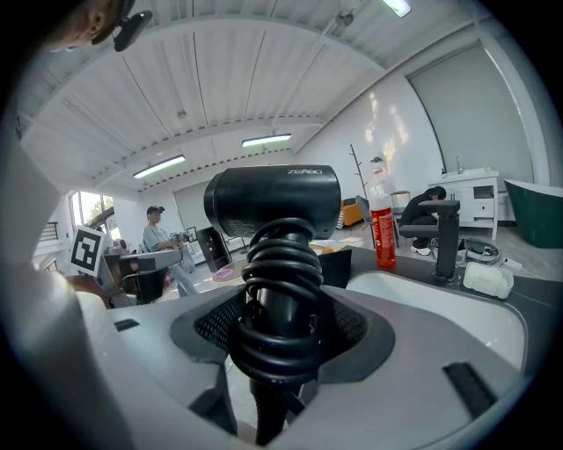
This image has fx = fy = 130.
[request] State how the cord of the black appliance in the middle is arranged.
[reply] It is coiled around the appliance's handle.
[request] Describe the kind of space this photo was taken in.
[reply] A large white indoor room
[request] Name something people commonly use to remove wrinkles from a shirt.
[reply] A clothes iron
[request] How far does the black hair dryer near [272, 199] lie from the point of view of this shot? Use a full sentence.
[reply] The black hair dryer near [272, 199] sits 0.10m from the camera.
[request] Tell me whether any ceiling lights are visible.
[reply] Yes, there are some
